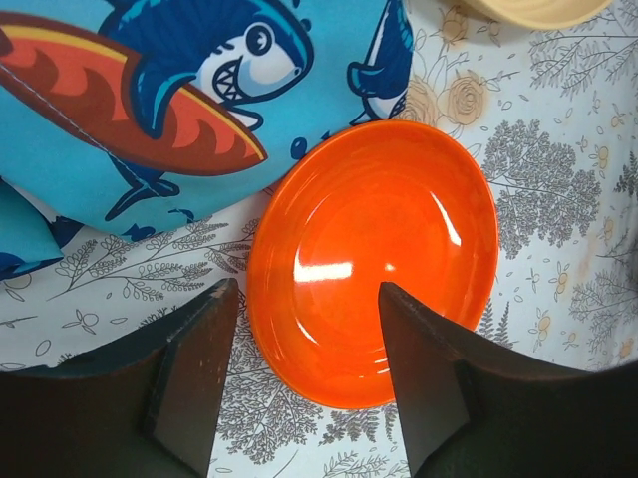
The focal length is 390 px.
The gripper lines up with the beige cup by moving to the right.
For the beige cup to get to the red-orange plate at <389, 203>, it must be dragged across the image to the left.
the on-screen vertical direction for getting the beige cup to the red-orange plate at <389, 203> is down
